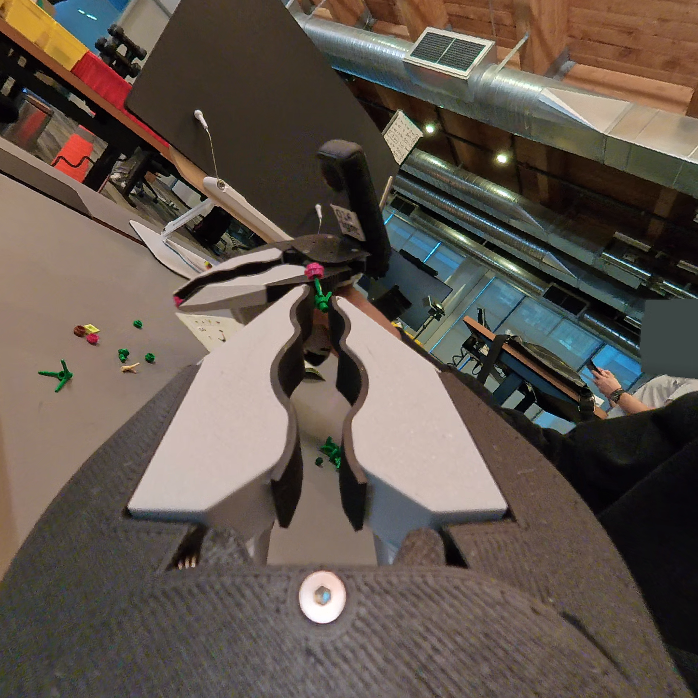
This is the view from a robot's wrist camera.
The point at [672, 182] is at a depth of 255 centimetres.
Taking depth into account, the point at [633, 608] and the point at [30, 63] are 204 centimetres apart.
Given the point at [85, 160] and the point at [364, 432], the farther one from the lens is the point at [85, 160].
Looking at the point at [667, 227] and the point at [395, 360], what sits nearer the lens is the point at [395, 360].
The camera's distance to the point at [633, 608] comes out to 6 centimetres.
